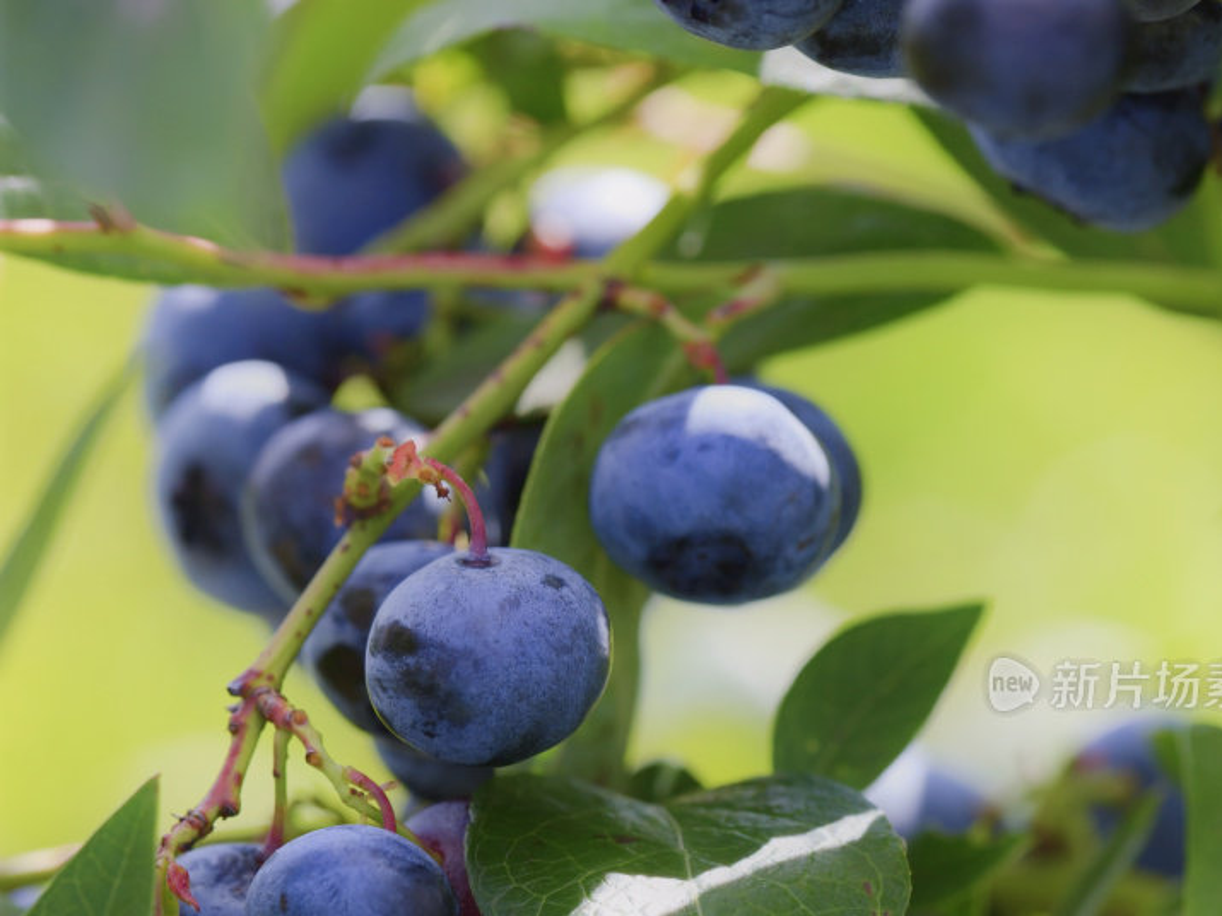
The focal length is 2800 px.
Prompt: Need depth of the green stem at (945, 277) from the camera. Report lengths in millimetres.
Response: 208mm

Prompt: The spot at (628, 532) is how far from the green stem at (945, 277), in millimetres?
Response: 40mm

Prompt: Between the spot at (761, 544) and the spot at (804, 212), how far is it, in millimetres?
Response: 51mm

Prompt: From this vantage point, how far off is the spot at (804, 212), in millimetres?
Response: 224mm

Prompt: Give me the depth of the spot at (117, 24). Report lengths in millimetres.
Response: 121mm

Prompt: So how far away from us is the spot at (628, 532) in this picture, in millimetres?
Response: 182mm

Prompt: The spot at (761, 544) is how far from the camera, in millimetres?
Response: 181mm

